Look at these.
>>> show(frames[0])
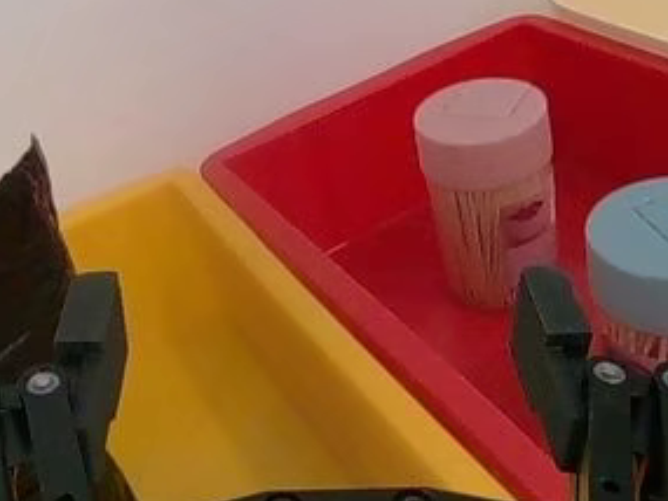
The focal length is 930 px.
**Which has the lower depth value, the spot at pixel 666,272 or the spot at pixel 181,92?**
the spot at pixel 666,272

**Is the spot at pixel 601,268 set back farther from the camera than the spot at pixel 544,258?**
no

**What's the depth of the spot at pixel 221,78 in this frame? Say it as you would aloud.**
eighteen inches

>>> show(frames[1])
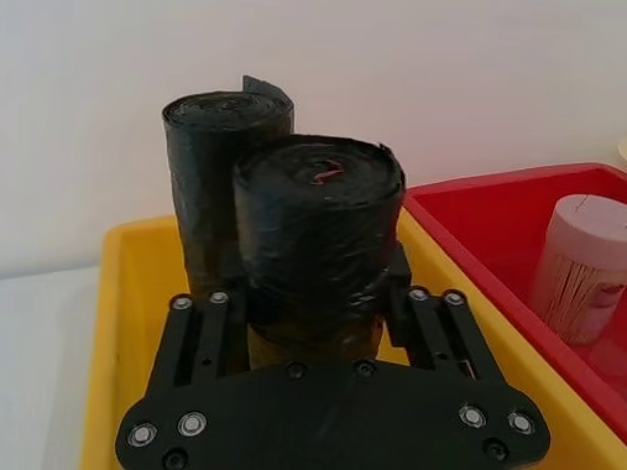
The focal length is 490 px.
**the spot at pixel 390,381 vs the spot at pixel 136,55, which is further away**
the spot at pixel 136,55

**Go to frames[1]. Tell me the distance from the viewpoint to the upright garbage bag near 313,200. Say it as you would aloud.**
five inches

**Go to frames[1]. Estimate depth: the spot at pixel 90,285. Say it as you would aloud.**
fourteen inches

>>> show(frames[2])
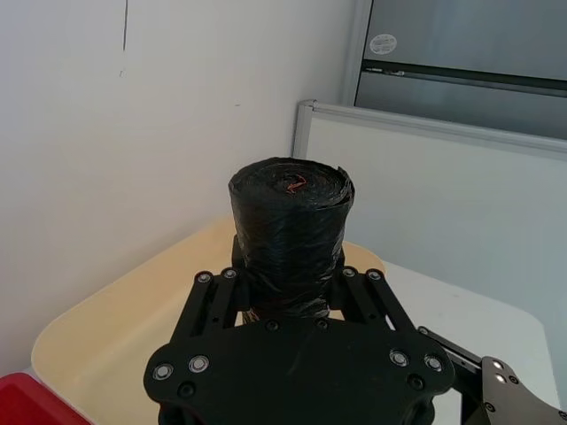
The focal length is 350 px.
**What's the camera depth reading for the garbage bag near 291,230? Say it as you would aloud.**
five inches

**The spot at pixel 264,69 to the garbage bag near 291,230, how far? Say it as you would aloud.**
twenty-one inches

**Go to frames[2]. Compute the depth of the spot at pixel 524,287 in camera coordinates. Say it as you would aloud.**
twenty-five inches

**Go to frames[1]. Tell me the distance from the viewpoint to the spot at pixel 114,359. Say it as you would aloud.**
eight inches

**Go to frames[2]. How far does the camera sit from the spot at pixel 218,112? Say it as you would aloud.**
twenty-one inches

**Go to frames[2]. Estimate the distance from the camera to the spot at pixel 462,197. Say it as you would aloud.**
twenty-five inches

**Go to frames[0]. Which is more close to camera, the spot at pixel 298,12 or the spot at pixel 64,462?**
the spot at pixel 64,462

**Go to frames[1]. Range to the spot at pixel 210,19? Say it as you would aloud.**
twelve inches

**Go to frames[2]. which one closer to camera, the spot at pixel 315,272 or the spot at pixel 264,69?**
the spot at pixel 315,272

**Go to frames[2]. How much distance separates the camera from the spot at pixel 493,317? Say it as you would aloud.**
twenty-one inches

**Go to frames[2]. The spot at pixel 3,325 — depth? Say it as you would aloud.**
thirteen inches

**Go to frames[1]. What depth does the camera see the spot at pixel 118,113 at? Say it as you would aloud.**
thirteen inches

